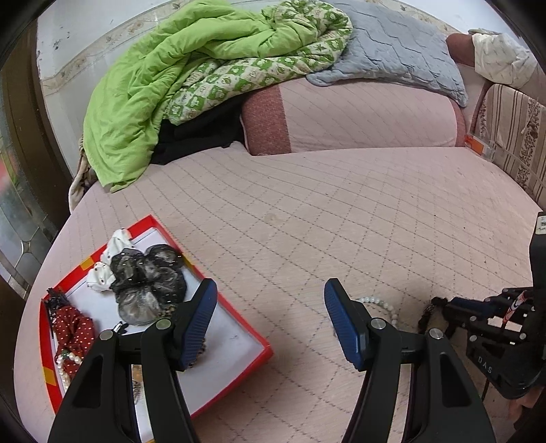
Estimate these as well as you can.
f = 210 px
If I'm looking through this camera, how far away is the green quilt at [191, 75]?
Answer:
Approximately 0.418 metres
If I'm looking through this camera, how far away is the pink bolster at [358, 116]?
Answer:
Approximately 0.450 metres
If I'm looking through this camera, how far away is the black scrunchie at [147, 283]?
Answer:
Approximately 0.174 metres
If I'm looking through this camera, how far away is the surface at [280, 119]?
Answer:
Approximately 0.453 metres
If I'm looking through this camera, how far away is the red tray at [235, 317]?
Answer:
Approximately 0.165 metres
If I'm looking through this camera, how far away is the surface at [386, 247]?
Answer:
Approximately 0.233 metres
